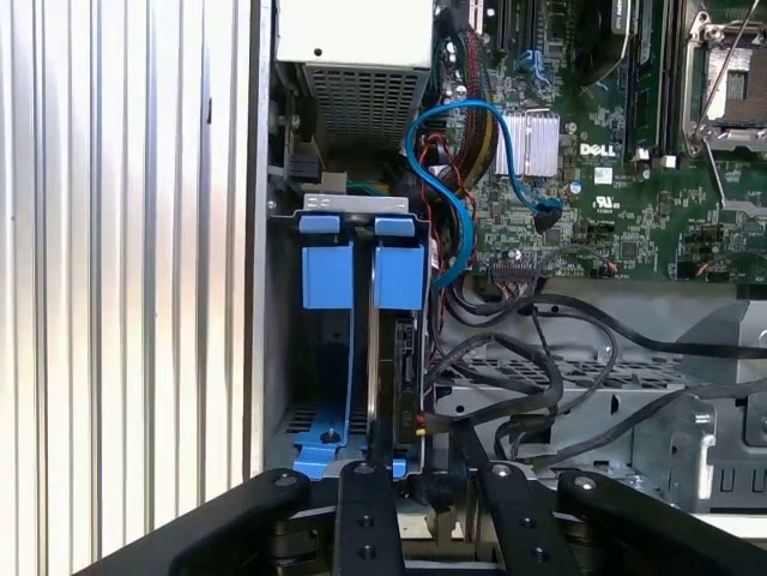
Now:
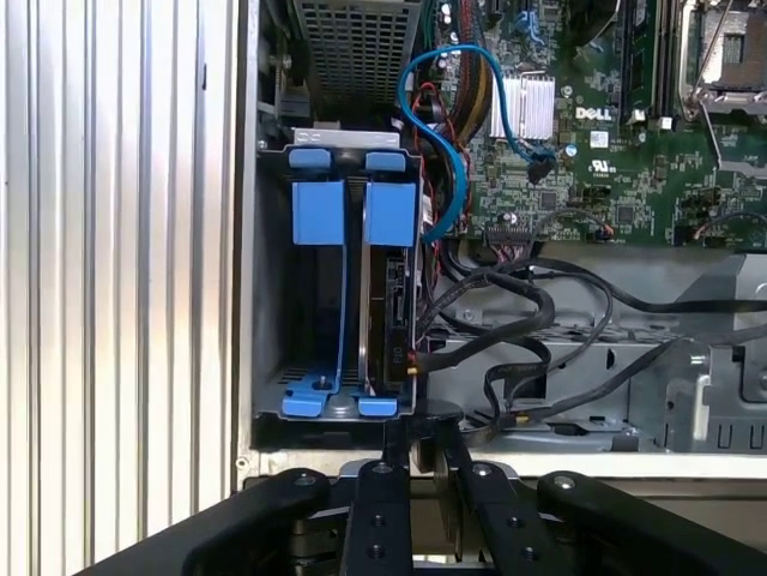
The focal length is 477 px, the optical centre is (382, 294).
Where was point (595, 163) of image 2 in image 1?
[599, 199]
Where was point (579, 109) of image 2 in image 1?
[583, 146]
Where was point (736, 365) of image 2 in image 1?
[739, 409]
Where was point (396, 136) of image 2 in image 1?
[404, 201]
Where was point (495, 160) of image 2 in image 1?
[500, 197]
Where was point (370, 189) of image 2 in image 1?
[380, 253]
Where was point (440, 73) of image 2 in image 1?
[445, 111]
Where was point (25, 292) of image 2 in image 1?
[32, 327]
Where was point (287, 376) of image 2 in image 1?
[294, 421]
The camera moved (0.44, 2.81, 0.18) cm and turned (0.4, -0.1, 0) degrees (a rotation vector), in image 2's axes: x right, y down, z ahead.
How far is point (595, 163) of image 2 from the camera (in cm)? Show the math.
Match in image 1: (599, 199)
Lens distortion: small
Without the rotation = (599, 199) rotated by (-0.4, 0.1, 0) degrees = (600, 202)
Shift in y = 202 - 163 = 39 px
Pixels from centre = 202 - 294 = -92 px
Depth = (focal length · move down - pixels from centre · move ahead) / shift = (477 · 2.81 - (-92) · 0.18) / 39 = (1340.37 - (-16.56)) / 39 = 1356.93 / 39 = 34.8 cm
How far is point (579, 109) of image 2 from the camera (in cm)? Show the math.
Match in image 1: (583, 146)
Lens distortion: small
Without the rotation = (583, 146) rotated by (-0.4, 0.1, 0) degrees = (584, 150)
Shift in y = 150 - 109 = 41 px
Pixels from centre = 150 - 294 = -144 px
Depth = (focal length · move down - pixels from centre · move ahead) / shift = (477 · 2.81 - (-144) · 0.18) / 41 = (1340.37 - (-25.92)) / 41 = 1366.29 / 41 = 33.3 cm
